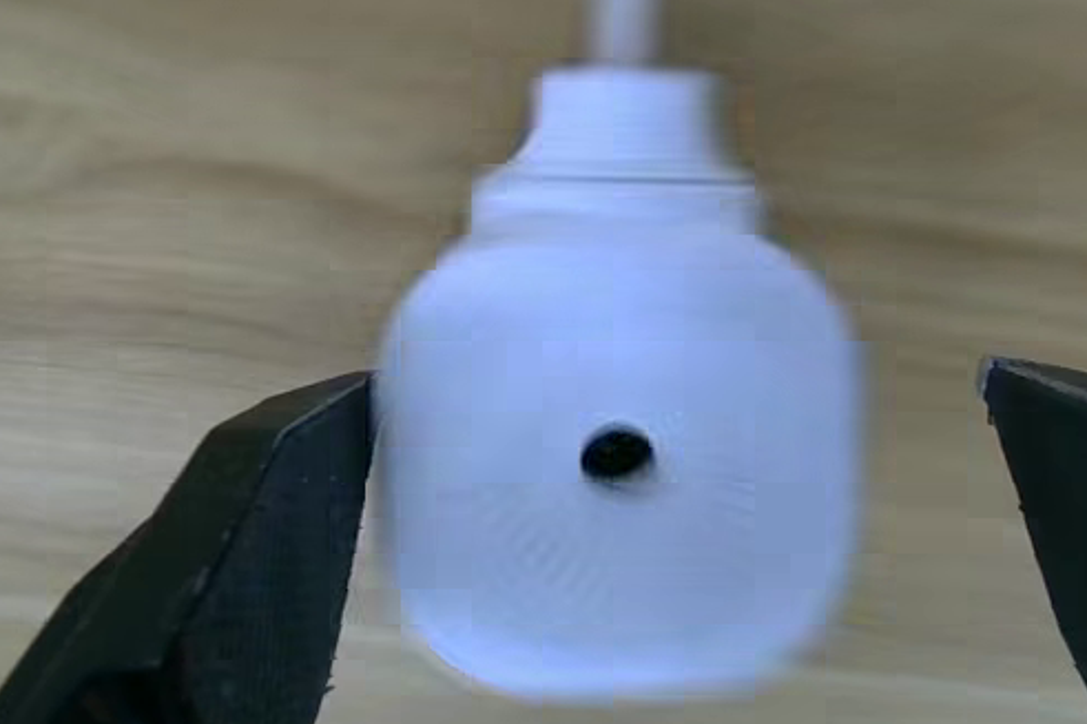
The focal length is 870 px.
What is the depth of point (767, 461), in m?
0.093
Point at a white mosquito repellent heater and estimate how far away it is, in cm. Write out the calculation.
Location: (620, 410)
Endpoints: (392, 319), (844, 319)
Apparent size = 844 − 392 = 452 px
Physical size ≈ 4.9 cm
Depth = focal length × physical size ÷ apparent size = 870 × 4.9 ÷ 452 = 9.4 cm
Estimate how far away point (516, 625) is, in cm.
8.8
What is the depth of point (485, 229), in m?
0.097
